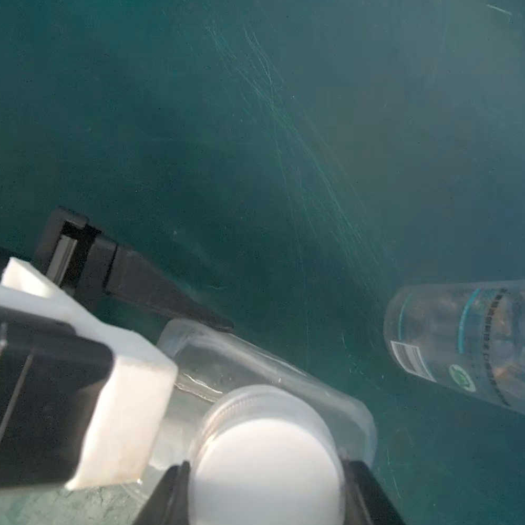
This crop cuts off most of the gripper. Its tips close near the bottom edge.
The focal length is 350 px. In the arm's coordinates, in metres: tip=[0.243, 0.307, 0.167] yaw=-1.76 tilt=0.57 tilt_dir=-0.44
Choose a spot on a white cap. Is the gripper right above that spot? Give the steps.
White cap: pixel (263, 515)
Going straight down, the gripper lands at: (255, 487)
Offset right in the image ≈ 0.000 m
Offset up in the image ≈ -0.002 m
Image right, in the arm's axes = (cos(yaw), sin(yaw)) = (cos(-1.76), sin(-1.76)) = (-0.188, -0.982)
Image up, in the arm's axes = (-sin(yaw), cos(yaw)) = (0.982, -0.188)
Move = offset right × image right + offset up × image up = 0.000 × (-0.188, -0.982) + (-0.002) × (0.982, -0.188) = (-0.002, 0.000) m
New position = tip + move = (0.243, 0.307) + (-0.002, 0.000) = (0.241, 0.307) m
Distance to move = √((-0.002)² + 0.000²) = 0.002 m
Lined up (within 0.02 m)? 0.002 < 0.02, so yes
